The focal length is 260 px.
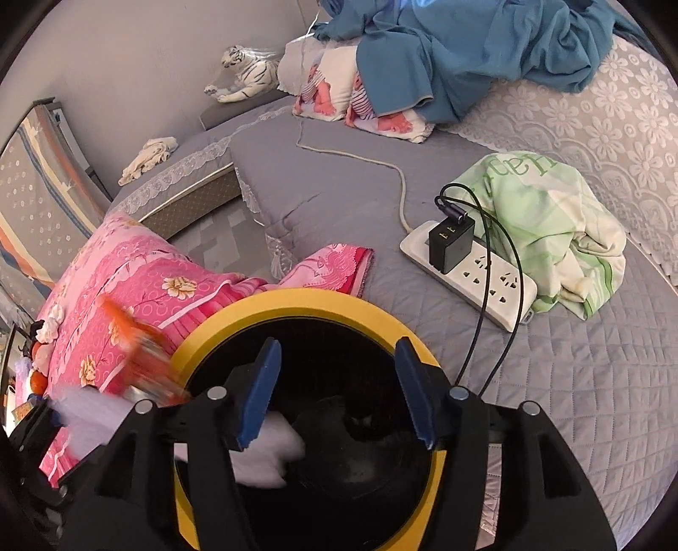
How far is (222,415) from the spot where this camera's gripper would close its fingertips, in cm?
7.4

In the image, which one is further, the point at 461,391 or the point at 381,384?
the point at 381,384

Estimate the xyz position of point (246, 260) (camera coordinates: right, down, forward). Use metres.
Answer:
(-0.421, -0.067, 1.126)

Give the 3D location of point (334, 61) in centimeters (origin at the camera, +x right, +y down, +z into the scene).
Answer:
(-2.0, -90.3, 82.4)

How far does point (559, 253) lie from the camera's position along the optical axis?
0.253m

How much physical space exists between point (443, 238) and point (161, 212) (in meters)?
1.531

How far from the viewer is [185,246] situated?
1.335m

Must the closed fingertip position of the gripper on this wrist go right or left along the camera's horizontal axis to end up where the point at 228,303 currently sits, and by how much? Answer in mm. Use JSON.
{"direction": "left", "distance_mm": 121}

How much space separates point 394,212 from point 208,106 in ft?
7.058

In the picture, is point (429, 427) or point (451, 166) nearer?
point (429, 427)

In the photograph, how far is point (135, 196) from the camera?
3.566ft

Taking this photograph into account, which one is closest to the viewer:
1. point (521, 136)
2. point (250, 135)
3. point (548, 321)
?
point (548, 321)

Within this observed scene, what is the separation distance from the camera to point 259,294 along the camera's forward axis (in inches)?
9.35

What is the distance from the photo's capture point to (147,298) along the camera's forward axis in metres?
0.241

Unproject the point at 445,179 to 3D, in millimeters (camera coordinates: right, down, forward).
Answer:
(221, -200, 488)

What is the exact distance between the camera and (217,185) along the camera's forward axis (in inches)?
52.18

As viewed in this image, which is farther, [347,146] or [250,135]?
[250,135]

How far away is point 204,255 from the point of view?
4.050 ft

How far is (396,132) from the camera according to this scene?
67.0 cm

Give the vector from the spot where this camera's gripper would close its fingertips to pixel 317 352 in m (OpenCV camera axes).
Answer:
(-0.023, 0.037, 0.113)

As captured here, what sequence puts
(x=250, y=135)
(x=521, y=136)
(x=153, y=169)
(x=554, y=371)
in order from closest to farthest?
(x=554, y=371), (x=521, y=136), (x=250, y=135), (x=153, y=169)

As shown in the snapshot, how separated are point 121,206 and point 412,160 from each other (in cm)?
153.2

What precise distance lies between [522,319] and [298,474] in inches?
12.19

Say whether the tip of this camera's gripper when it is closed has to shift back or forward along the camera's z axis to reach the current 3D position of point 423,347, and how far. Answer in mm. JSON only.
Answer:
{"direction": "forward", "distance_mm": 45}

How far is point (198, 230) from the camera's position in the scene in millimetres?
1405

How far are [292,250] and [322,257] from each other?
0.190m

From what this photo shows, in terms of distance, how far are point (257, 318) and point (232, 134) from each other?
135.6 cm
